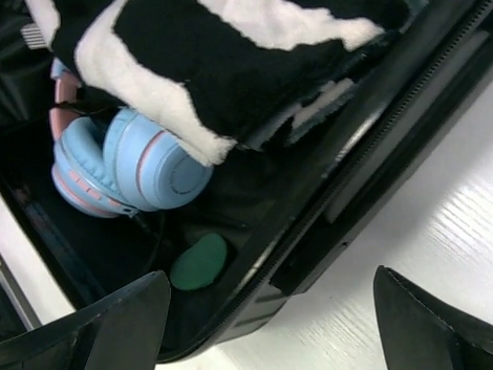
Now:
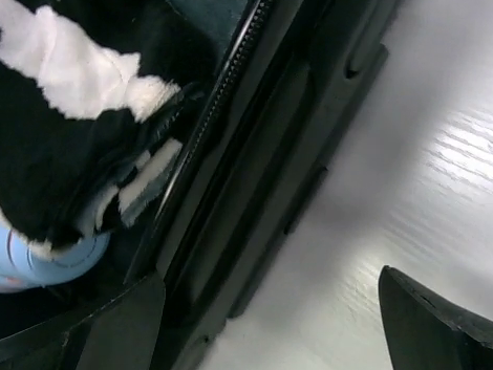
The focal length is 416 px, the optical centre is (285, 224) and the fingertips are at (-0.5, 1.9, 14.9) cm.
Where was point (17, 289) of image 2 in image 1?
[109, 214]
